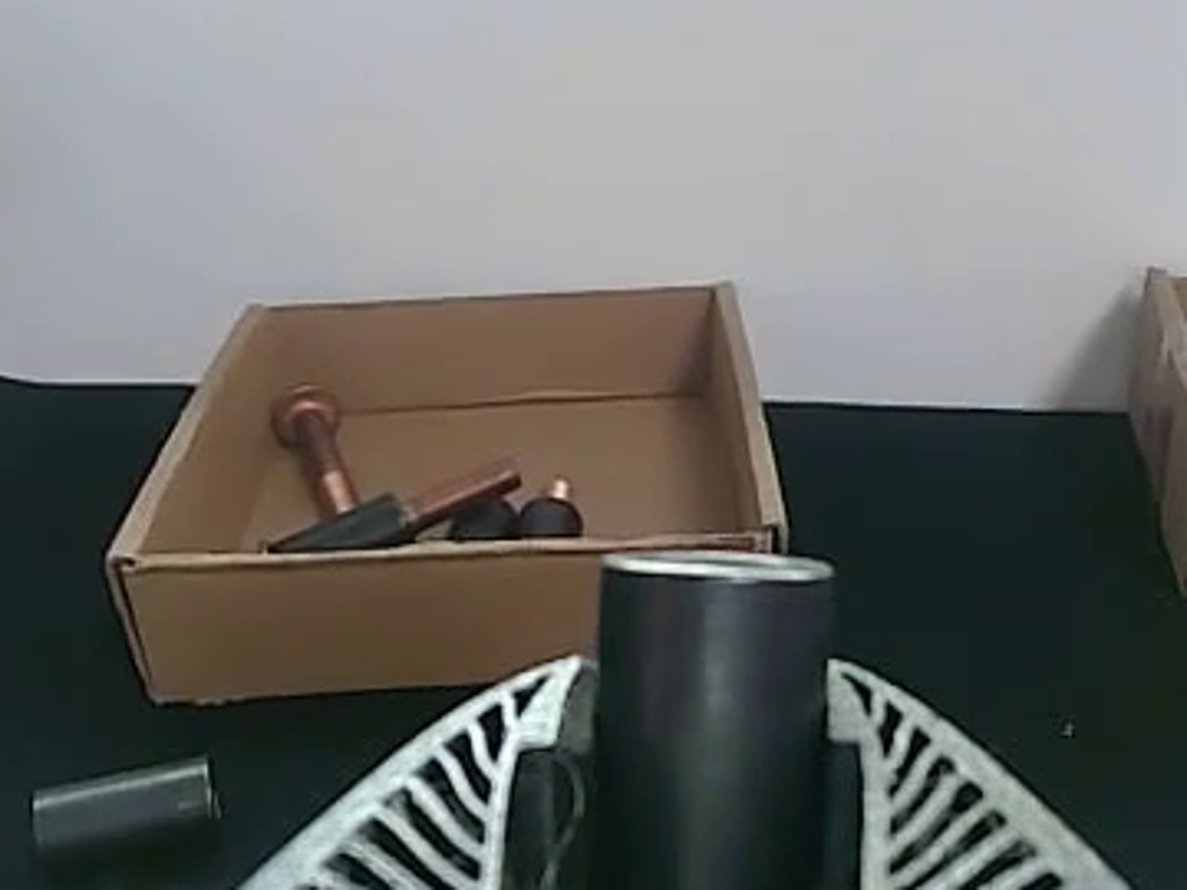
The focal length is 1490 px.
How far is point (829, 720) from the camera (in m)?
0.126
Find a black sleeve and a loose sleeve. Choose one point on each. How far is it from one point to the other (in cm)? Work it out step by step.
Black sleeve: at (710, 809), depth ~ 11.9 cm
Loose sleeve: at (126, 809), depth ~ 32.0 cm
Gap in the image plane ~ 13.7 cm
Depth gap = 32.0 - 11.9 = 20.1 cm
Total distance = sqrt(gap in the image plane**2 + depth gap**2) = sqrt(13.7**2 + 20.1**2) = 24.3 cm
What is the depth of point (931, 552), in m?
0.428
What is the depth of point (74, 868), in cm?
32.9
